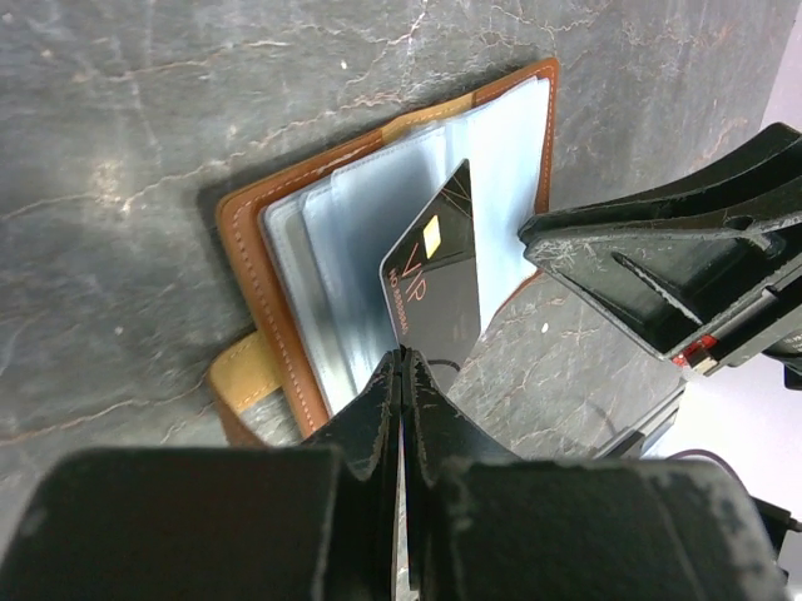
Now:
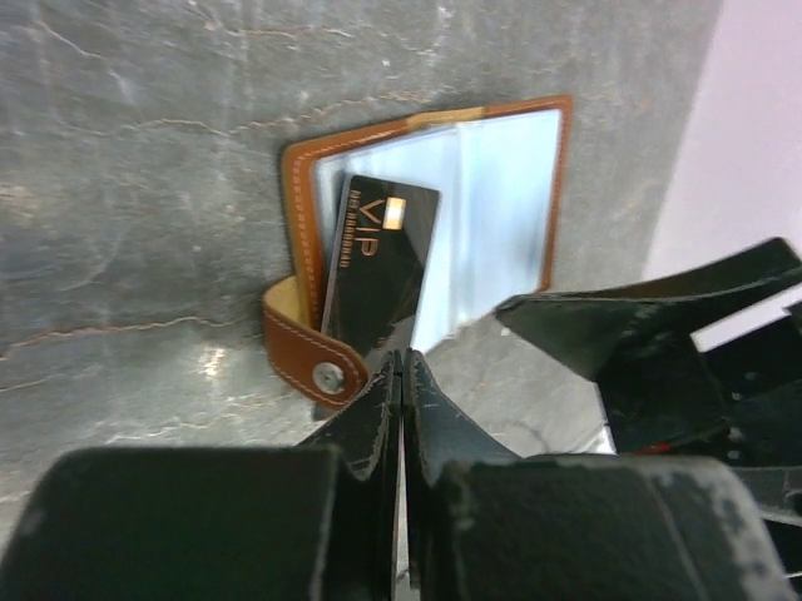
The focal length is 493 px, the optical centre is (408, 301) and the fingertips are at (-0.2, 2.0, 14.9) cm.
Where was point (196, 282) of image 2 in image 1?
[126, 365]
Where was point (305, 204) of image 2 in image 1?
[253, 256]
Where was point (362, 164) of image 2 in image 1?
[326, 198]
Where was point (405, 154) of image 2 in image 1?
[383, 172]
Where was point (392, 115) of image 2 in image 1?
[362, 126]
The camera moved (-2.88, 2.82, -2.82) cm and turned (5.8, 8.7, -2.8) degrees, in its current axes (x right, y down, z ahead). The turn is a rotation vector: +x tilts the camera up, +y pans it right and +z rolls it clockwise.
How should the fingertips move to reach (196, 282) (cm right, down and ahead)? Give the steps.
In image 1: (126, 365)
Lens distortion: small
With the camera's turn undone = (126, 365) rotated by (-5.8, -8.7, 2.8) degrees = (5, 409)
Parallax in x = 5 - 196 = -191 px
Pixels from centre = 5 - 408 = -403 px
Depth = (focal length * move right - pixels from centre * move ahead) / parallax = (493 * (-2.88) - (-403) * (-2.82)) / (-191) = (-1419.84 - 1136.46) / (-191) = -2556.3 / (-191) = 13.4 cm
Right of the camera = (x - centre x) * depth / focal length = (196 - 408) * 13.4 / 493 = -5.8 cm
Down from the camera = (y - centre y) * depth / focal length = (282 - 301) * 13.4 / 493 = -0.5 cm
From the fingertips = (right, down, depth) - fingertips = (-5.8, -0.5, 13.4) - (-0.2, 2.0, 14.9) = (-5.6, -2.5, -1.5) cm
If I closed now, would that point be between the fingertips? no
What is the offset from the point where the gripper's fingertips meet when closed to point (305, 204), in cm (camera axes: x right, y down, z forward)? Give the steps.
In image 1: (253, 256)
Lens distortion: small
With the camera's turn undone = (253, 256) rotated by (-5.8, -8.7, 2.8) degrees = (168, 295)
Parallax in x = 168 - 305 = -137 px
Pixels from centre = 168 - 408 = -240 px
Depth = (focal length * move right - pixels from centre * move ahead) / parallax = (493 * (-2.88) - (-240) * (-2.82)) / (-137) = (-1419.84 - 676.8) / (-137) = -2096.64 / (-137) = 15.3 cm
Right of the camera = (x - centre x) * depth / focal length = (305 - 408) * 15.3 / 493 = -3.2 cm
Down from the camera = (y - centre y) * depth / focal length = (204 - 301) * 15.3 / 493 = -3.0 cm
From the fingertips = (right, down, depth) - fingertips = (-3.2, -3.0, 15.3) - (-0.2, 2.0, 14.9) = (-3.0, -5.0, 0.4) cm
If I closed now, would that point be between the fingertips? no
